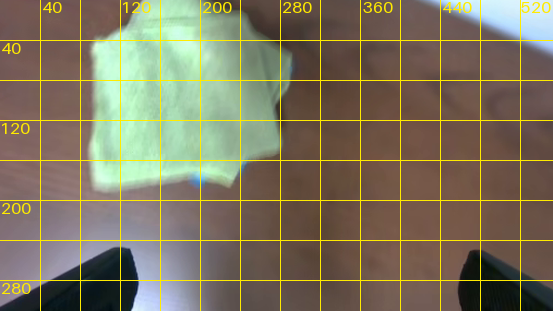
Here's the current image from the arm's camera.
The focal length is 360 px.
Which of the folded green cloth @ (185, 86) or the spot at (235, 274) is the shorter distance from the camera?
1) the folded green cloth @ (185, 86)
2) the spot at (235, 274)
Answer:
1
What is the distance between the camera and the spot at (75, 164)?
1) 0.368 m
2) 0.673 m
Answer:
1
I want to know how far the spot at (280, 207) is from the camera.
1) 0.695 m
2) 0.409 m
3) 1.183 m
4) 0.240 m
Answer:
2
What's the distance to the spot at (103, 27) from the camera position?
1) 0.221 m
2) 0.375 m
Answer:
2
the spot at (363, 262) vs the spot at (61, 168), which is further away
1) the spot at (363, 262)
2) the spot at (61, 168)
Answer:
1
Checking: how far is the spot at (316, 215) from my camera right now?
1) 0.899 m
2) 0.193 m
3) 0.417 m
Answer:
3
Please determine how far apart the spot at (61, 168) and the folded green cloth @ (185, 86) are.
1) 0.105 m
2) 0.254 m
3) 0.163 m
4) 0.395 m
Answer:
3
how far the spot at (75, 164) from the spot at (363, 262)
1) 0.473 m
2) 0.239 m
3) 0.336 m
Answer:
3
